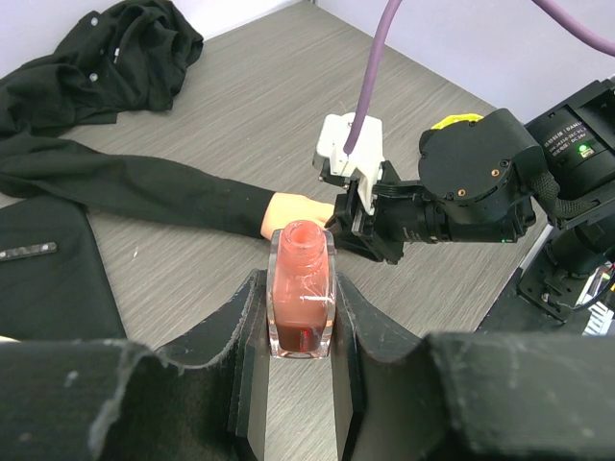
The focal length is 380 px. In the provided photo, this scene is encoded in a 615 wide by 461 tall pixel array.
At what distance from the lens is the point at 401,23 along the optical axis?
792 millimetres

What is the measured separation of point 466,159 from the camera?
9.18 inches

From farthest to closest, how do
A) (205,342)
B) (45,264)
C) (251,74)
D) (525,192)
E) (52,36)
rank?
(251,74), (52,36), (45,264), (525,192), (205,342)

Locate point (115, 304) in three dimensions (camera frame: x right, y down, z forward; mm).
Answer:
(-220, 83, 428)

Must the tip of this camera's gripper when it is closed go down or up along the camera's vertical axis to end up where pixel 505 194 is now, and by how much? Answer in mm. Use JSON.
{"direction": "up", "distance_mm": 42}

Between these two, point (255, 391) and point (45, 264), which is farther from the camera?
point (45, 264)

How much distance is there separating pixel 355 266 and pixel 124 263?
0.951 ft

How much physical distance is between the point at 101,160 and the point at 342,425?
0.481 metres

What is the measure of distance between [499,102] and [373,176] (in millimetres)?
600

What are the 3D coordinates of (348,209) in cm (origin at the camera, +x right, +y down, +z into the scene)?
(3.4, -1.9, 32.0)

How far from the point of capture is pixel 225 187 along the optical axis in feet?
1.587

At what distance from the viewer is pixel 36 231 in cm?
45.8

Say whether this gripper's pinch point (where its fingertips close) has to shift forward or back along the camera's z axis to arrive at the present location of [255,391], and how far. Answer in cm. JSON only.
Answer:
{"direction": "back", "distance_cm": 6.1}

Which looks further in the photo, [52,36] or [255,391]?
[52,36]

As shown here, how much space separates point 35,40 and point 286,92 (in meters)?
0.391

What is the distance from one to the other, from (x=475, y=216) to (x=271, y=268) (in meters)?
0.183

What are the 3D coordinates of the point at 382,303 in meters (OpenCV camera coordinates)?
(0.093, 0.089, 0.470)

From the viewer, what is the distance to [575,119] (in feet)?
0.861

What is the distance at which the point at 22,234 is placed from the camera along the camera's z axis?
0.455 metres

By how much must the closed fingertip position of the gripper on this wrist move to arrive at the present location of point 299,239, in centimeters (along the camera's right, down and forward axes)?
(0.1, -1.6, -4.1)

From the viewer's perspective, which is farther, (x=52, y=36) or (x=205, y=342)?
(x=52, y=36)

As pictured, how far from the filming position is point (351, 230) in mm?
336

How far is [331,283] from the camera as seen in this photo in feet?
0.363

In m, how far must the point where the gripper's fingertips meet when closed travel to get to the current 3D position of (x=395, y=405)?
0.101

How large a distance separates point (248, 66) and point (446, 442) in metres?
0.764

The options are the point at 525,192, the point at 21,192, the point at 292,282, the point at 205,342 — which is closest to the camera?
the point at 205,342

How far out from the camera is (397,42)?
2.698 feet
